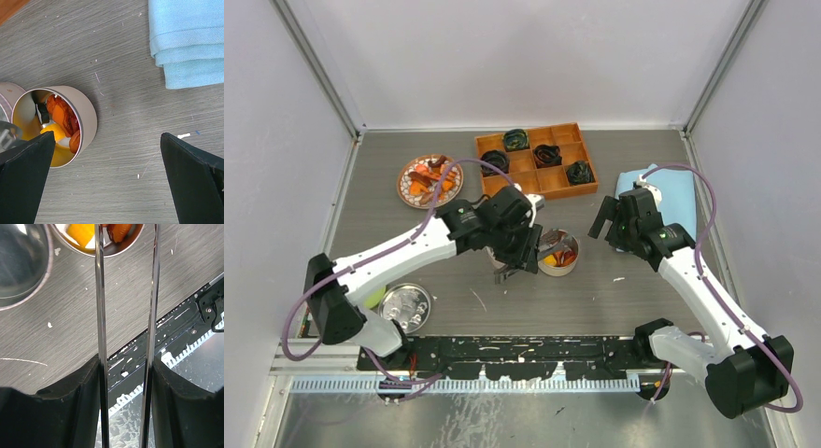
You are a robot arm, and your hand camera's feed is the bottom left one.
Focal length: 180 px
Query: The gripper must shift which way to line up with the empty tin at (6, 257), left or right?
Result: Left.
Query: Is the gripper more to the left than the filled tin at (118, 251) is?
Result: No.
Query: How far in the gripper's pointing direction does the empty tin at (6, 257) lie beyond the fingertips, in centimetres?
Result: 13.9 centimetres.
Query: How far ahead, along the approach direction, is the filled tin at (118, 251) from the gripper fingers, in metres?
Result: 0.135 metres.
